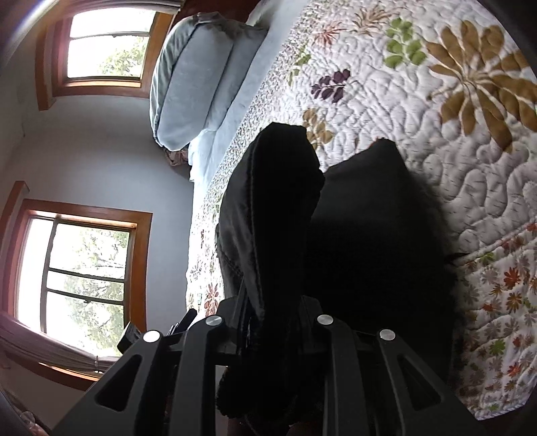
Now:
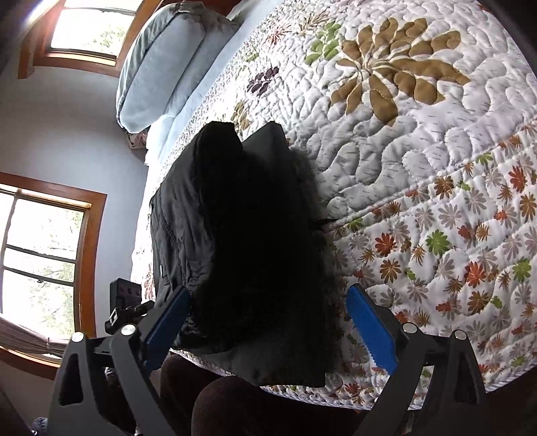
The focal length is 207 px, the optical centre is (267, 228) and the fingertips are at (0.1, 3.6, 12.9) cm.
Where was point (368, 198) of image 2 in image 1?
[498, 232]
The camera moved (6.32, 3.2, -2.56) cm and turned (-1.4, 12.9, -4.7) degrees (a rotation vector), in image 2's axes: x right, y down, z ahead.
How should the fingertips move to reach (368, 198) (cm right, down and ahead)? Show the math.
Match in image 1: (498, 232)
Lens distortion: too large to triangulate
Depth by eye ≈ 12.5 cm
Right of the camera ≈ 6.7 cm
Down from the camera ≈ -2.0 cm
Offset = (right, down, depth) - fingertips = (6.7, -2.0, 12.5) - (0.1, 3.6, 12.9) = (6.6, -5.6, -0.4) cm
Between the fingers? no
